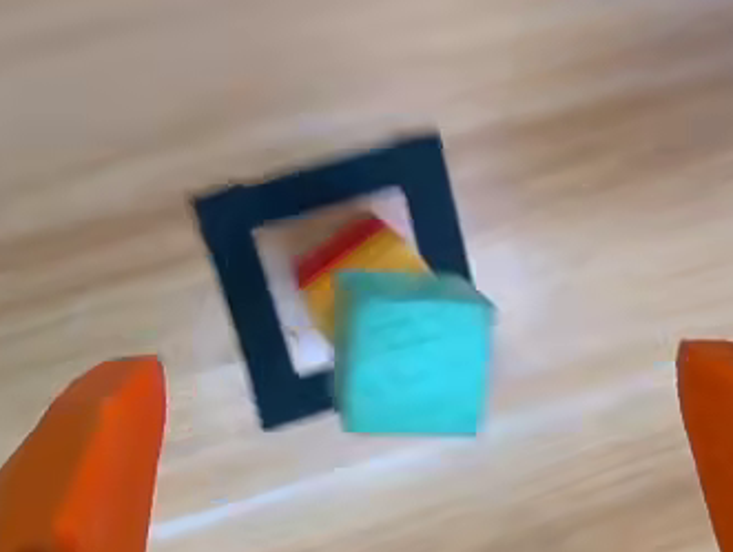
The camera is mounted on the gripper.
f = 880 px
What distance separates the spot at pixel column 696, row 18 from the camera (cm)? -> 36.1 cm
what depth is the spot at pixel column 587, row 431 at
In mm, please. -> 388 mm
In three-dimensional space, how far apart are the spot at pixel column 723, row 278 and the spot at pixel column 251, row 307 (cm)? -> 20.6 cm
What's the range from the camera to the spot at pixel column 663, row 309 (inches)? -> 15.1 in
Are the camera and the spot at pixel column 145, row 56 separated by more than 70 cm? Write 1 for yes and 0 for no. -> 0
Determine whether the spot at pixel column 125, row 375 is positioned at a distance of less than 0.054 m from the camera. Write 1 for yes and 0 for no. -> 0
